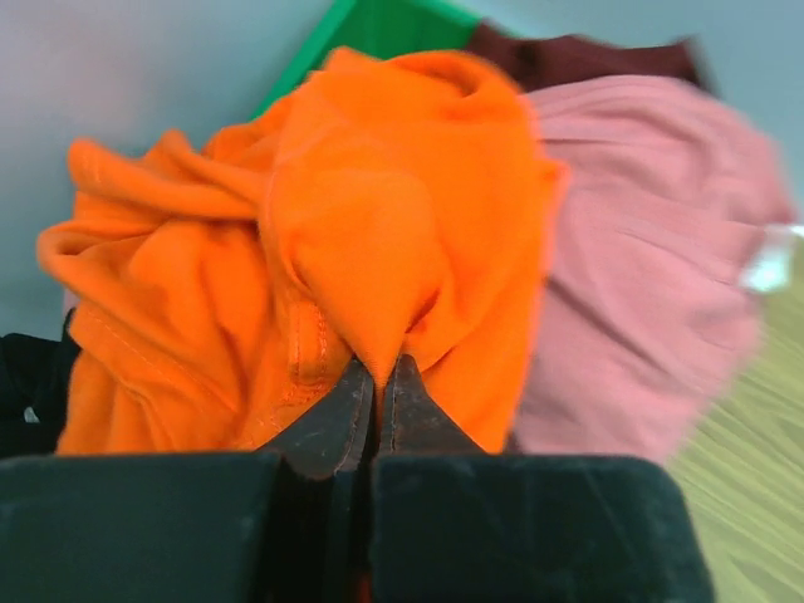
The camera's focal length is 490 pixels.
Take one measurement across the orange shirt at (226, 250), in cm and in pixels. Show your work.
Real size ≈ 18.1 cm
Edges: (39, 252), (545, 249)
Size in pixels = sqrt((545 - 39)^2 + (252 - 249)^2) = 506 px
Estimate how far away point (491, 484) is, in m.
0.03
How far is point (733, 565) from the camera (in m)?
0.28
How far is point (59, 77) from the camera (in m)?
0.20
